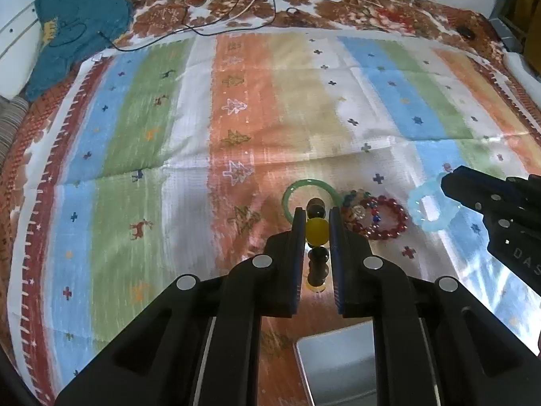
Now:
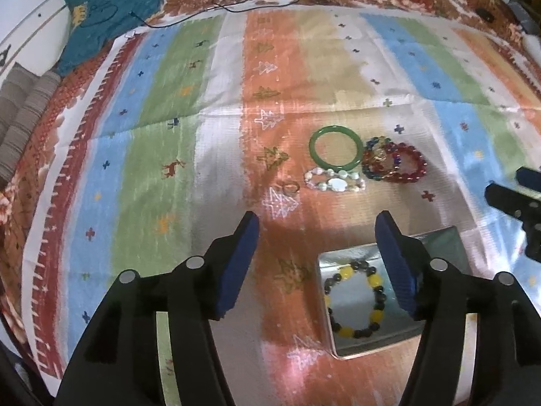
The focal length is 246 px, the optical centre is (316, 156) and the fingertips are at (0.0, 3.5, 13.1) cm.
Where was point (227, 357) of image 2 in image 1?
out of view
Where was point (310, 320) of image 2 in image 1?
[292, 383]
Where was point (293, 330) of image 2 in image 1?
[278, 394]
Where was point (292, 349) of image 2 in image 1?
out of view
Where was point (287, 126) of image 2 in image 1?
[258, 180]
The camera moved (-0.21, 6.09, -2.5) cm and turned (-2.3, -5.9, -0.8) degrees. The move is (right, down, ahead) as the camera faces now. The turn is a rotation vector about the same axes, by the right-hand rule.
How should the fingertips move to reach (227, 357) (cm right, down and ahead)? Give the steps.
In image 1: out of view, so can't triangulate
Estimated depth ≈ 16.2 cm
Right of the camera ≈ -8.5 cm
Down from the camera ≈ 19.1 cm
Offset = (right, down, depth) - fingertips = (-8.5, 19.1, 16.2) - (0.0, 3.5, 13.1) = (-8.5, 15.6, 3.1) cm
Between the fingers? no
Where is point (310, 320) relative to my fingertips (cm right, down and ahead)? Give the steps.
In image 1: (292, 383)
Lens distortion: too large to triangulate
Estimated depth ≈ 20.0 cm
Right of the camera ≈ -0.7 cm
Down from the camera ≈ 15.9 cm
Offset = (right, down, depth) - fingertips = (-0.7, 15.9, 20.0) - (0.0, 3.5, 13.1) = (-0.7, 12.4, 6.9) cm
Between the fingers? no
